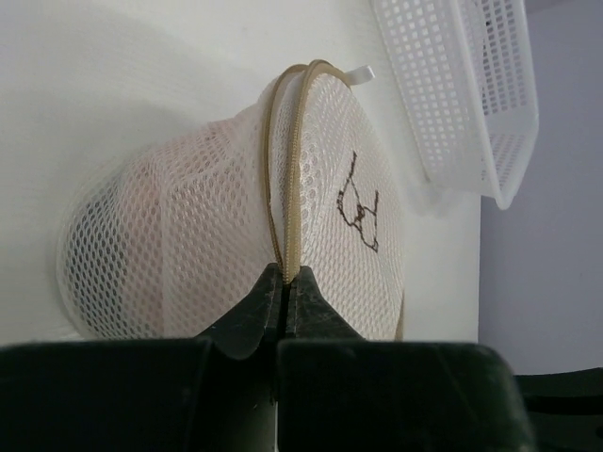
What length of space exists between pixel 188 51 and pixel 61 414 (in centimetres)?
27.9

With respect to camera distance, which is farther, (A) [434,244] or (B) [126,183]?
(A) [434,244]

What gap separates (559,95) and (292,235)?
75.8cm

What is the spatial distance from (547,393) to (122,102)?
299 mm

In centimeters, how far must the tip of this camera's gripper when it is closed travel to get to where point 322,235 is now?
2.8

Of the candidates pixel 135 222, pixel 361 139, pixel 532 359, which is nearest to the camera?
pixel 135 222

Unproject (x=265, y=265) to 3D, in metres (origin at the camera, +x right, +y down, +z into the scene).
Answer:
(-0.015, 0.013, 0.142)

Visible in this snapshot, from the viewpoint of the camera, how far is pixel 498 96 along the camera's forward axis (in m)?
0.599

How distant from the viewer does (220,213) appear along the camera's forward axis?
15.7cm

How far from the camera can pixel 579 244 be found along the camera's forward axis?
0.631 metres

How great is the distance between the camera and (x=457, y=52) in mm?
380

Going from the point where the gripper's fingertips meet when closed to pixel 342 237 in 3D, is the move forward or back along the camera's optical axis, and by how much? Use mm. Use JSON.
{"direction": "forward", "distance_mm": 35}

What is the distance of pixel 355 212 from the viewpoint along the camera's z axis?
199 millimetres

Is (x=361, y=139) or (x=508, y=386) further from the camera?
(x=361, y=139)

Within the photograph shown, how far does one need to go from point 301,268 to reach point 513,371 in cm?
72.6

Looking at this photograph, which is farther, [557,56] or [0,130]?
[557,56]

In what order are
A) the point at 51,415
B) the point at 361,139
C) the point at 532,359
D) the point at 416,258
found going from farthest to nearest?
1. the point at 532,359
2. the point at 416,258
3. the point at 361,139
4. the point at 51,415

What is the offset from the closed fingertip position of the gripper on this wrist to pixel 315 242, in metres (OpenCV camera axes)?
(0.011, -0.011, 0.013)

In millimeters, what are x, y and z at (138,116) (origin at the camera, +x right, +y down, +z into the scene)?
(-106, -74, 235)

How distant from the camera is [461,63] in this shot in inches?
15.13

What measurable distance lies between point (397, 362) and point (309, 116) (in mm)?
145

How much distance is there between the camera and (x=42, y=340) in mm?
198

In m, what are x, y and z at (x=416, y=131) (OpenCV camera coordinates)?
(0.149, -0.132, 0.486)

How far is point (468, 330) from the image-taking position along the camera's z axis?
2.180 ft

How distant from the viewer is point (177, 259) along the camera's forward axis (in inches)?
6.54

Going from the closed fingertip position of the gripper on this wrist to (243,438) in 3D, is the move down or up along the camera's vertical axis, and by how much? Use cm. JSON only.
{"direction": "down", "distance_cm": 1.8}
